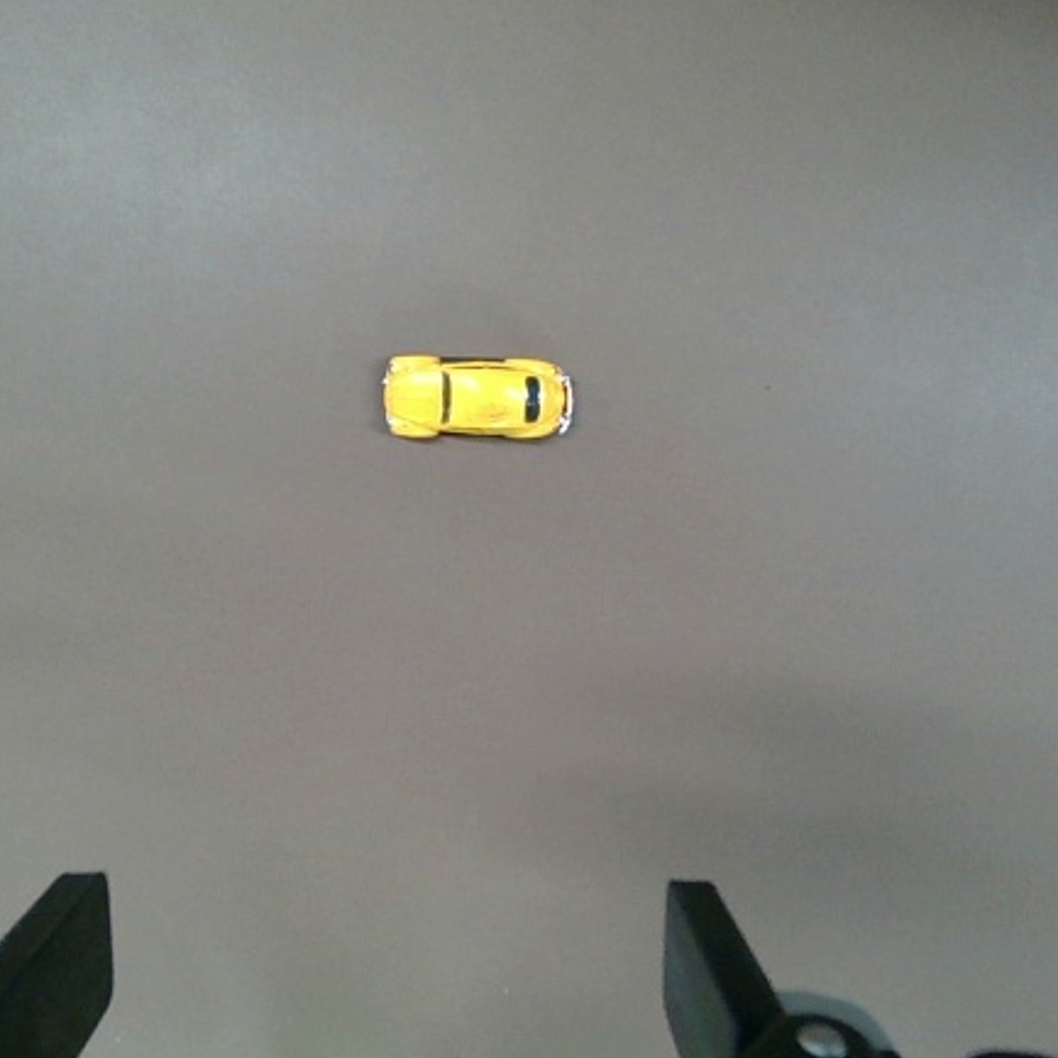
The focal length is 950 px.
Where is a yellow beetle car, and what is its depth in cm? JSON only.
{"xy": [433, 394], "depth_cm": 54.0}
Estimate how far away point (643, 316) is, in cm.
56.3
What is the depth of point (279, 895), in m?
0.645
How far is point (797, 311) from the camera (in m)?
0.557
